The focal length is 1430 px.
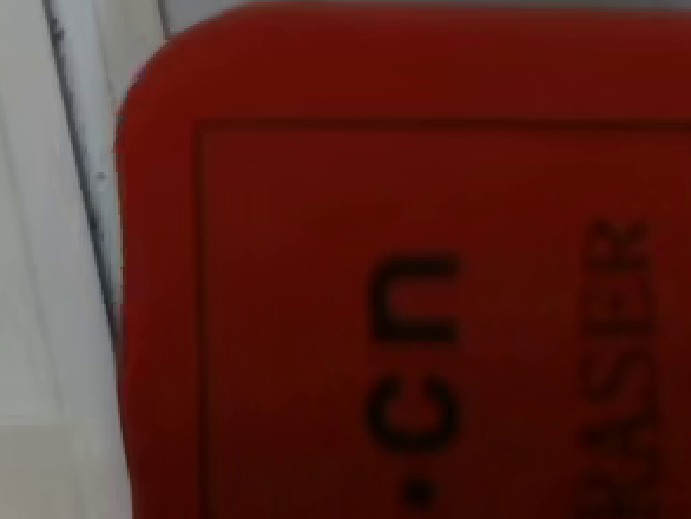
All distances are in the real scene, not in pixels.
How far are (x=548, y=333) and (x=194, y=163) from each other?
0.080 feet

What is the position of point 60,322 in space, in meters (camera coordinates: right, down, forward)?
(-0.026, 0.006, 0.133)

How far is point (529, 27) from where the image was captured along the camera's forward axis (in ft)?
0.296

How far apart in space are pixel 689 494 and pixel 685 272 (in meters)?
0.014

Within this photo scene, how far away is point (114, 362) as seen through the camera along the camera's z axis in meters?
0.135

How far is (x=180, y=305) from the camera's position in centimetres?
9.0

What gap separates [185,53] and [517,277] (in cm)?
2.5

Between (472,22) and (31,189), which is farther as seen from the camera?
(31,189)

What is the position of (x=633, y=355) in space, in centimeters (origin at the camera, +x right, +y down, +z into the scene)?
(1.8, 0.6, 8.9)

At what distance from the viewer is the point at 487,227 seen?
89mm

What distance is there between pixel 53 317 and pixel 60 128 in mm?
17

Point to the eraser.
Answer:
(520, 447)

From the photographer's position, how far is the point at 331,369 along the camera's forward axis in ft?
0.295

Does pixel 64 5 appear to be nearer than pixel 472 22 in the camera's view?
No

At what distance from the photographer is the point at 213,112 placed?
0.089 meters

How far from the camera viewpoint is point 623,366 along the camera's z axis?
0.089 m

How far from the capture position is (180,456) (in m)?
0.091
